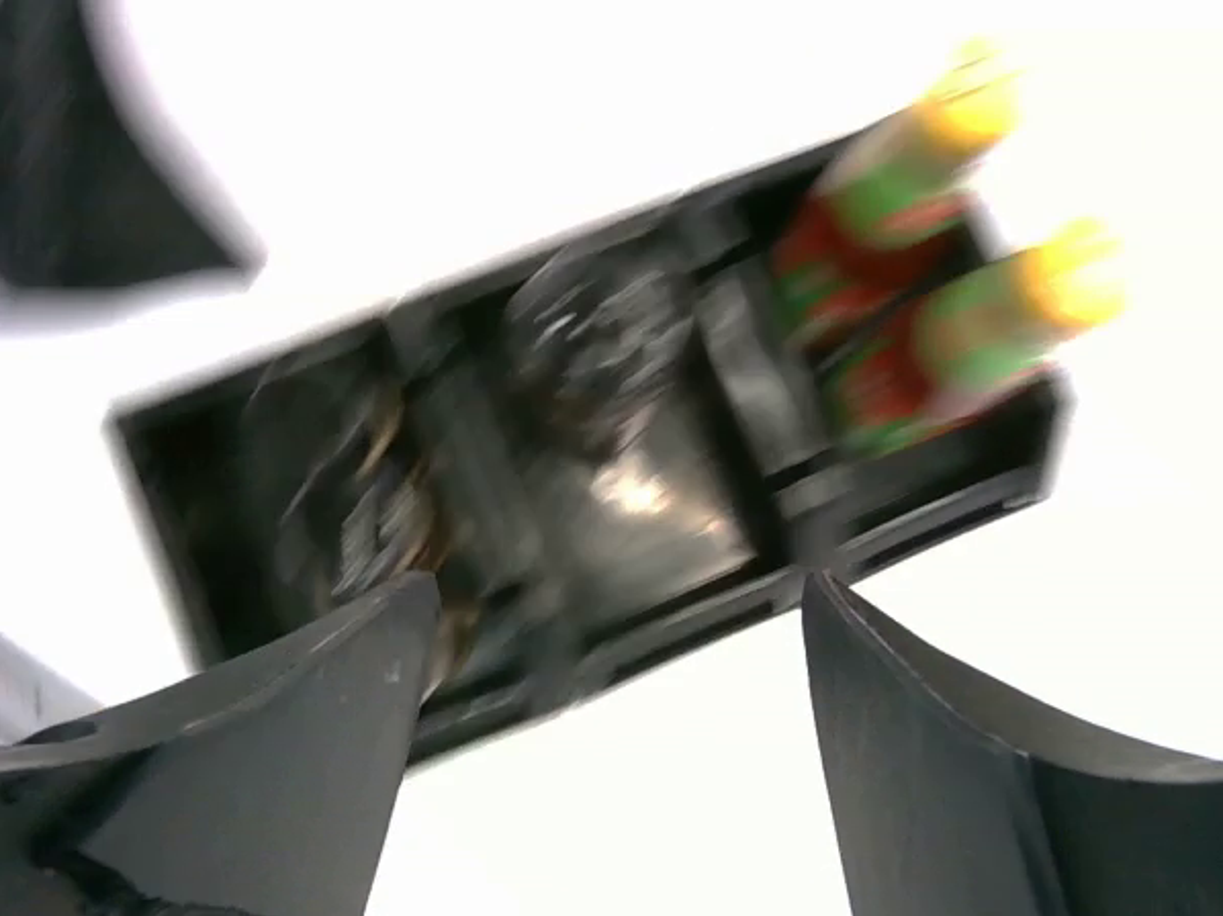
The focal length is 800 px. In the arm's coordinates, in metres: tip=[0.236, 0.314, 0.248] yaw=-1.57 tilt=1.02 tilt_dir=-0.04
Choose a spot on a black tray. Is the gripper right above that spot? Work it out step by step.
Black tray: pixel (612, 571)
Going straight down, the gripper lands at: (606, 600)
Offset right in the image: about 0.002 m
Offset up in the image: about 0.013 m
Image right, in the arm's axes = (cos(yaw), sin(yaw)) = (cos(-1.57), sin(-1.57)) = (0.001, -1.000)
Image up, in the arm's axes = (-sin(yaw), cos(yaw)) = (1.000, 0.001)
Move = offset right * image right + offset up * image up = 0.002 * (0.001, -1.000) + 0.013 * (1.000, 0.001) = (0.013, -0.002) m
New position = tip + move = (0.236, 0.314) + (0.013, -0.002) = (0.249, 0.312) m
Length of the move = sqrt(0.013^2 + (-0.002)^2) = 0.013 m
Lined up (within 0.02 m)? 0.013 < 0.02, so yes
